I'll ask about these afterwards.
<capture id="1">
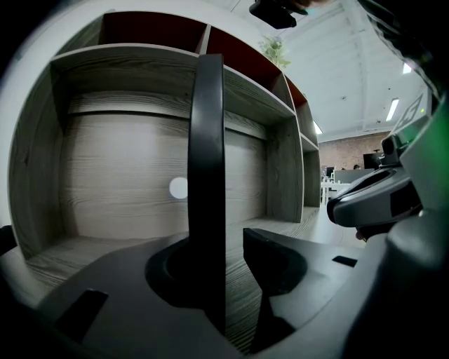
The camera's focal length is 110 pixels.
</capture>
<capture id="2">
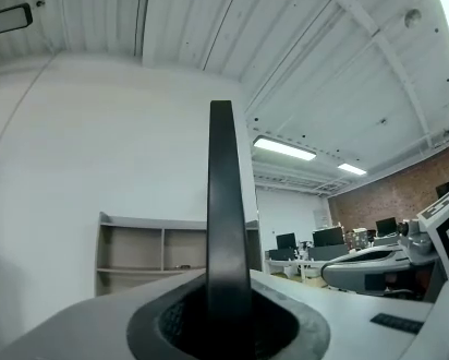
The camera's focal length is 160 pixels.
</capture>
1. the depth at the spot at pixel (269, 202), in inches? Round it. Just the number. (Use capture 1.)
15
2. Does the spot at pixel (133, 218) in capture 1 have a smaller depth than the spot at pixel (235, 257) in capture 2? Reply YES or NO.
NO
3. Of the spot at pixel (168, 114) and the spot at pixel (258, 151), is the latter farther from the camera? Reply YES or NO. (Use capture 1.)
YES
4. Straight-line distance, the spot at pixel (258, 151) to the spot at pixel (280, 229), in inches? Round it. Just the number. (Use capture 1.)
11
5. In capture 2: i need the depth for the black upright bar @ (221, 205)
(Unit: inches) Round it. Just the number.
3
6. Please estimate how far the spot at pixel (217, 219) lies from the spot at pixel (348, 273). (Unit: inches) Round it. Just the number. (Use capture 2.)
7
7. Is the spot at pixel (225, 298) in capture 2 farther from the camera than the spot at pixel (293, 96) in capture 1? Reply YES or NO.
NO
